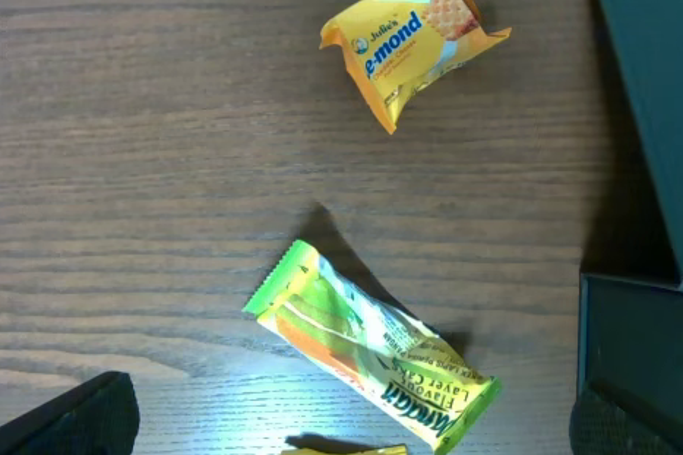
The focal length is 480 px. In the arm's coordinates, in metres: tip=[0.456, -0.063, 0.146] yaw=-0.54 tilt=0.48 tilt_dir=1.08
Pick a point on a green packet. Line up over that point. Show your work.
Green packet: pixel (354, 334)
Spot straight below the gripper: (353, 309)
Error right in the picture ~ 0.001 m
Error up in the picture ~ -0.011 m
Picture right, in the arm's axes = (cos(yaw), sin(yaw)) = (cos(-0.54), sin(-0.54)) = (0.858, -0.514)
Picture up, in the arm's axes = (-sin(yaw), cos(yaw)) = (0.514, 0.858)
Move = error right * picture right + error up * picture up = 0.001 * (0.858, -0.514) + (-0.011) * (0.514, 0.858) = (-0.005, -0.010) m
New position = tip + move = (0.456, -0.063) + (-0.005, -0.010) = (0.451, -0.073) m
Length of the move = sqrt((-0.005)**2 + (-0.010)**2) = 0.011 m
Lined up before the move (within 0.02 m)? 0.011 < 0.02, so yes
